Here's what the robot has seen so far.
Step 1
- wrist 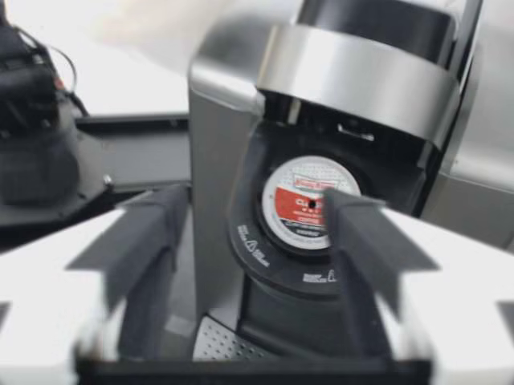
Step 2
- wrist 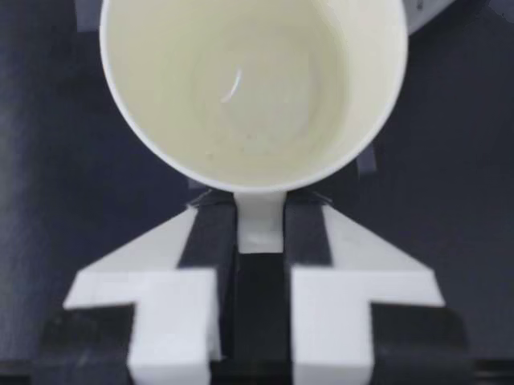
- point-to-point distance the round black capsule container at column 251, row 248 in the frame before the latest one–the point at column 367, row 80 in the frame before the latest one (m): 0.103
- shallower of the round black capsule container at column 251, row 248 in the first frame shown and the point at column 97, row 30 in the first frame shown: round black capsule container at column 251, row 248 in the first frame shown
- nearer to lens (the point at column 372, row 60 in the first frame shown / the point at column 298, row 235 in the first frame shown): point at column 372, row 60 in the first frame shown
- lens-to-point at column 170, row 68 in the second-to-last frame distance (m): 0.926
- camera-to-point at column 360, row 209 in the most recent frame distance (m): 0.269
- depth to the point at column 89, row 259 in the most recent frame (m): 0.264
